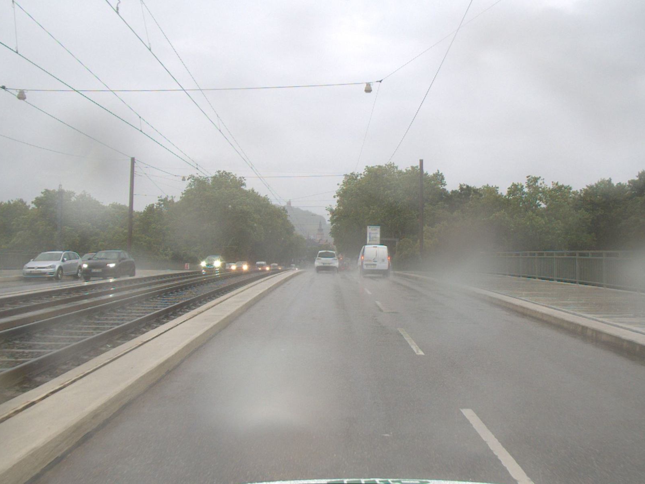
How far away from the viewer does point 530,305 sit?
15.7 meters

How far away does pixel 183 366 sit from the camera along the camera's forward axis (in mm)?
8188

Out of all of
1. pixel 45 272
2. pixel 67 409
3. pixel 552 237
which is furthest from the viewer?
pixel 552 237

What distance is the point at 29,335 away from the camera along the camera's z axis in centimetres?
1040

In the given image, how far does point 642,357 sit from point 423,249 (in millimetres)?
70133

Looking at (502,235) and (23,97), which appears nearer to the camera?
(23,97)

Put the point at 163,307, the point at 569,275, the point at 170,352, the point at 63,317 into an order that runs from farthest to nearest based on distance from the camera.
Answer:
the point at 569,275 → the point at 163,307 → the point at 63,317 → the point at 170,352

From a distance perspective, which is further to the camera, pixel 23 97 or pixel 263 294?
pixel 23 97

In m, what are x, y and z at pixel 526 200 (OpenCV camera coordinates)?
(24.70, -4.78, 78.13)

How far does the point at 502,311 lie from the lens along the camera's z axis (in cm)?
1585

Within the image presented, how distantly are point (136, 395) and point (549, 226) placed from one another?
7446 centimetres

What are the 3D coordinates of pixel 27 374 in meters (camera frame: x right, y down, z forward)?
(-3.17, 1.35, 7.11)

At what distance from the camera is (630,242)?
60.6 meters

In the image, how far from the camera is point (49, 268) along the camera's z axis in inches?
1322

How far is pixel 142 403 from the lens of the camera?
20.8ft

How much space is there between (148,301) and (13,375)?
10.2 meters

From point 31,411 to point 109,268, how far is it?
2933 centimetres

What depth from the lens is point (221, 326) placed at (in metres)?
11.5

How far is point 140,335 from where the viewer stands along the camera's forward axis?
1069cm

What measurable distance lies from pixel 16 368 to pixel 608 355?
7.95 metres

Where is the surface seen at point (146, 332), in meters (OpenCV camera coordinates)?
(-2.92, 1.44, 10.96)

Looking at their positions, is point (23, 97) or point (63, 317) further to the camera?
point (23, 97)

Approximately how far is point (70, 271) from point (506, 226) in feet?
174
